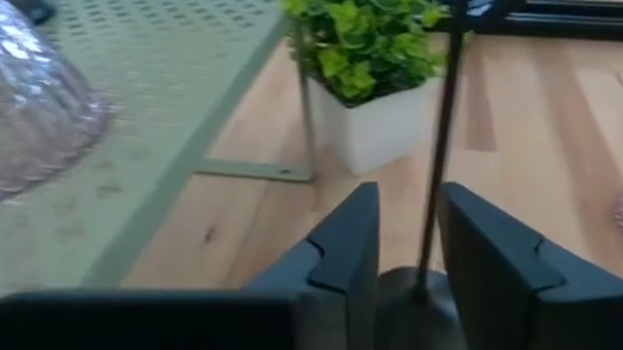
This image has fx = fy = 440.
How far would my fingertips travel in a straight line to get to the plant at (364,11) (centimetres)? Leave out the unit.
Answer: 15.4
